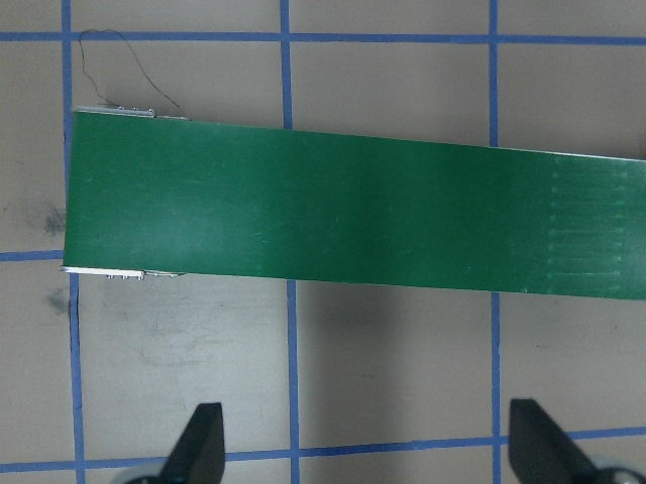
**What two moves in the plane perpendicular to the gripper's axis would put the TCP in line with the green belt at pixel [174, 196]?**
6.4 inches to the left, 2.8 inches up

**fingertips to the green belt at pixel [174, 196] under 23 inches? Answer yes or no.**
yes

